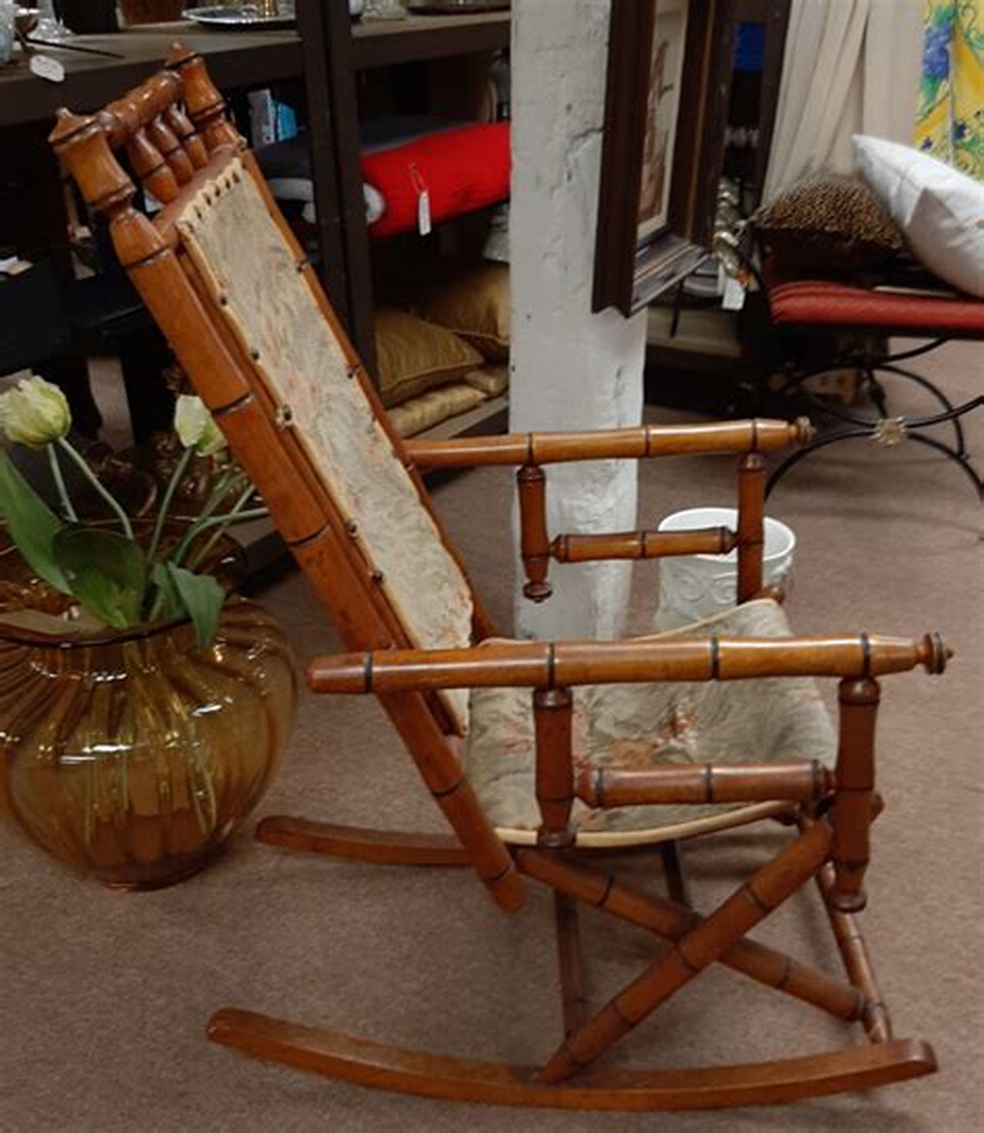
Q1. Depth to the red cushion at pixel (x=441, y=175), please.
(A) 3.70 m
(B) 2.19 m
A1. A

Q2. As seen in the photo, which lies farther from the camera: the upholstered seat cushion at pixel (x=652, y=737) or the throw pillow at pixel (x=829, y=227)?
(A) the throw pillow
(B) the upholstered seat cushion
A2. A

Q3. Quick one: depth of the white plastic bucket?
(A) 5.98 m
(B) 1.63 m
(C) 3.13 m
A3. C

